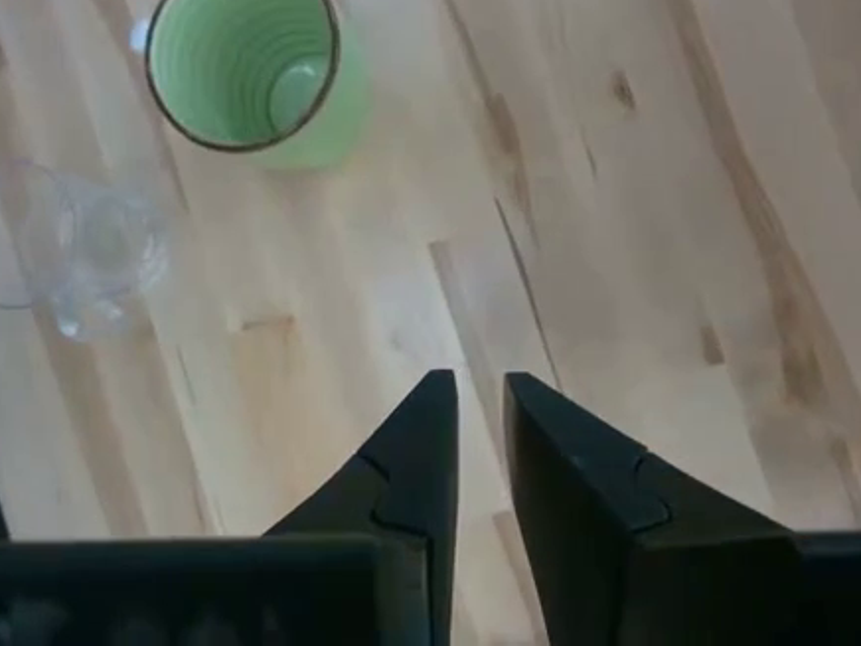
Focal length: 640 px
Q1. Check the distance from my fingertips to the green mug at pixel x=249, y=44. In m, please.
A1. The fingertips are 0.260 m from the green mug at pixel x=249, y=44.

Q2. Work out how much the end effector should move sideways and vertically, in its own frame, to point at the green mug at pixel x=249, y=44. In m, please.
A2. Aligning the claw with the green mug at pixel x=249, y=44 in the gripper frame takes 0.099 m to the left and 0.058 m up.

